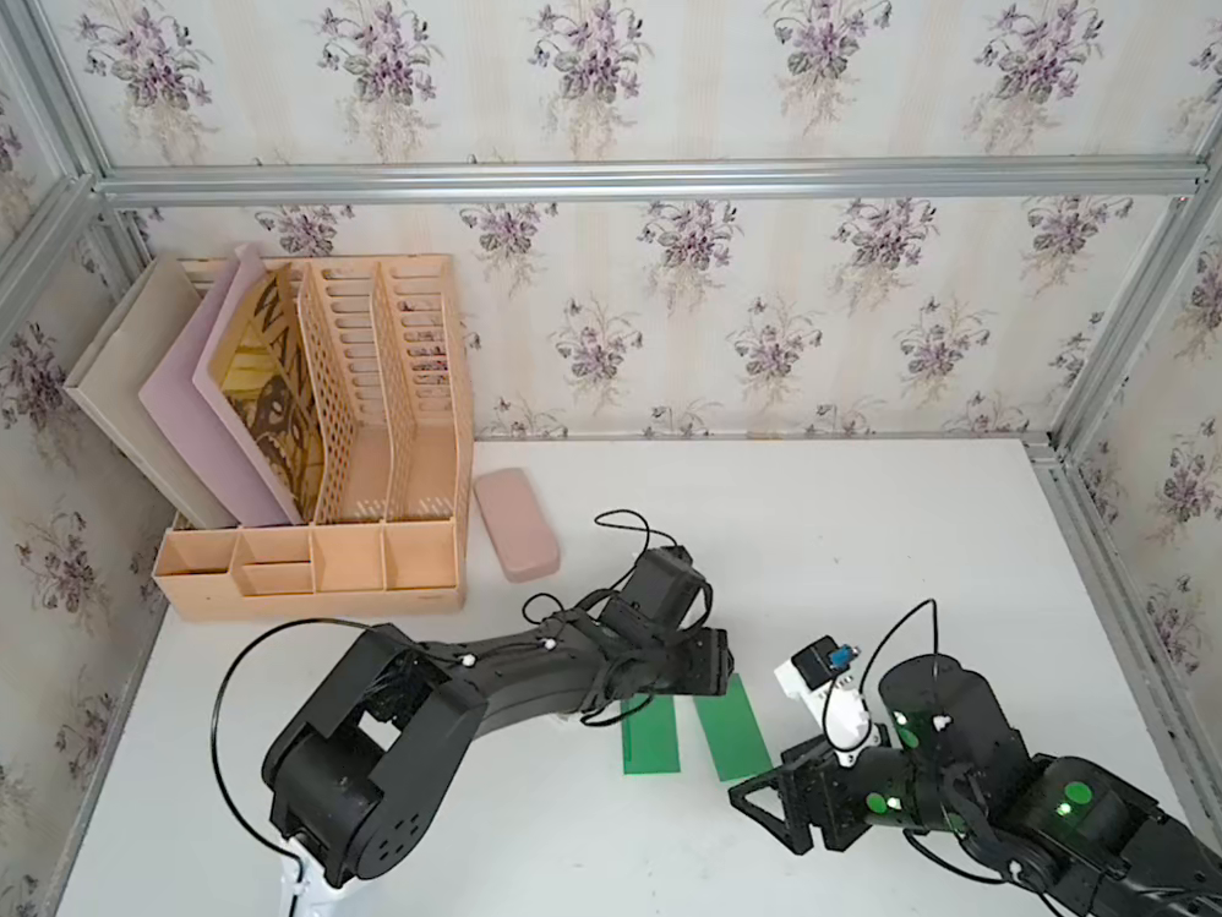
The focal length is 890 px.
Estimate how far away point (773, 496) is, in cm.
116.4
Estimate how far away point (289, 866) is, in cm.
55.9
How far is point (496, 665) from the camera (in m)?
0.595
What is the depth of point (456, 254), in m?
1.061
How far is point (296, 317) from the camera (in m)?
1.000
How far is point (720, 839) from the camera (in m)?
0.885
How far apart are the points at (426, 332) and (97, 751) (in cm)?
61.7
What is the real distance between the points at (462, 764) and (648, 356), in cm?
74.1
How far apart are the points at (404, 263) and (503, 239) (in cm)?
12.0
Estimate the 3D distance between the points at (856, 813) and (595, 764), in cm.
33.5
